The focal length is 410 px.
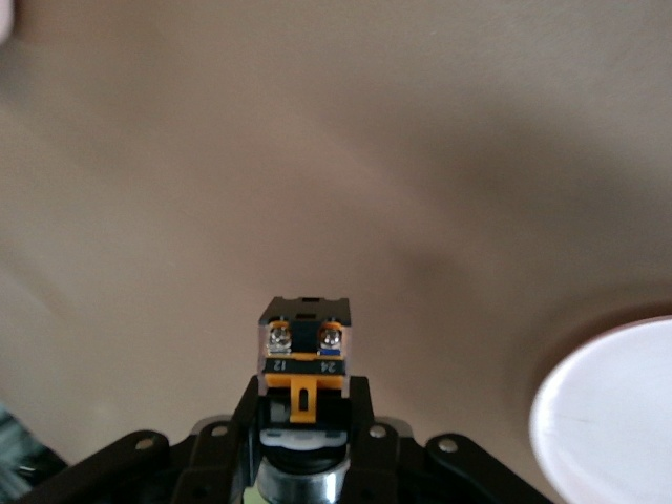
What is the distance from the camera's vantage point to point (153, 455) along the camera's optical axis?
0.106m

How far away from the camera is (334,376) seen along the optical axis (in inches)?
5.03

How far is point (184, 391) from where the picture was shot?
47.3 cm

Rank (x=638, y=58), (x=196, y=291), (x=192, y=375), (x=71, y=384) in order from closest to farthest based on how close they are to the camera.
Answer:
(x=638, y=58) → (x=196, y=291) → (x=192, y=375) → (x=71, y=384)

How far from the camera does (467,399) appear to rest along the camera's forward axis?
0.317m

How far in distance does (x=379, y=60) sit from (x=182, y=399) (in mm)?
428

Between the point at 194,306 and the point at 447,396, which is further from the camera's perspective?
the point at 194,306

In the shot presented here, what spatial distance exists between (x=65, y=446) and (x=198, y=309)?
0.492 meters

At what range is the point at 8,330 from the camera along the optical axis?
0.609 meters

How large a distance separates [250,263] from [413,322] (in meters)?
0.150

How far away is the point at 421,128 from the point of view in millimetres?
259

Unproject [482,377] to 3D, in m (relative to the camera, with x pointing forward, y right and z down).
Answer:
(0.305, 0.108, 0.093)

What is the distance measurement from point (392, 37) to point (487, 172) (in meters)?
0.102

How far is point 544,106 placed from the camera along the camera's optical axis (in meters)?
0.228

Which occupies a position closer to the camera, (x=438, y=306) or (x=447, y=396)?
(x=438, y=306)

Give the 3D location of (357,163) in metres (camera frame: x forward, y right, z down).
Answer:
(0.285, 0.013, -0.063)

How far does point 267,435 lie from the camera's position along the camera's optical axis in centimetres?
12.8
